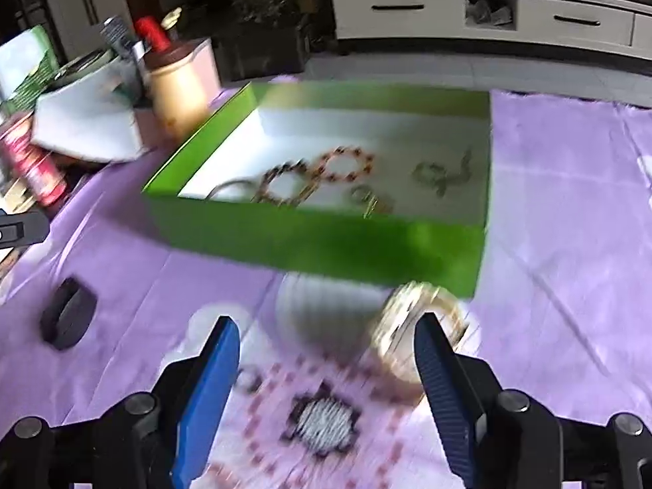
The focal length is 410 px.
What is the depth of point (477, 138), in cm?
40.4
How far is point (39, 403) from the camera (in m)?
0.250
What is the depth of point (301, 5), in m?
1.806
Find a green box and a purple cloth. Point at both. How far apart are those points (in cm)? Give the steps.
Green box: pixel (377, 248), depth ≈ 27.4 cm
Purple cloth: pixel (624, 290), depth ≈ 25.9 cm
Gap in the image plane ≈ 20.6 cm
Depth gap = 27.4 - 25.9 = 1.5 cm
Total distance = √(gap in the image plane² + depth gap²) = √(20.6² + 1.5²) = 20.7 cm
